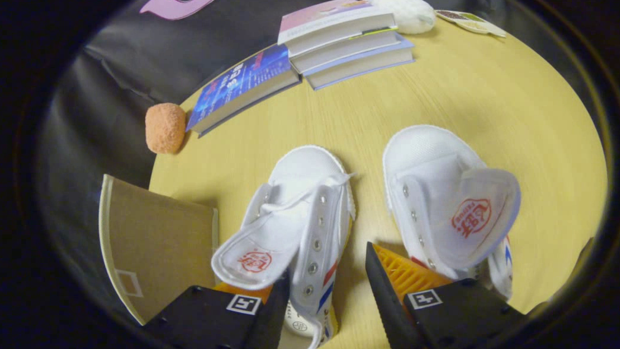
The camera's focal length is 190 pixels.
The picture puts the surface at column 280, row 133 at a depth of 26.6 centimeters.
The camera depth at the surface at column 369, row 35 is 19.1 centimeters.
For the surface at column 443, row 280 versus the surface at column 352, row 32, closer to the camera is the surface at column 443, row 280.
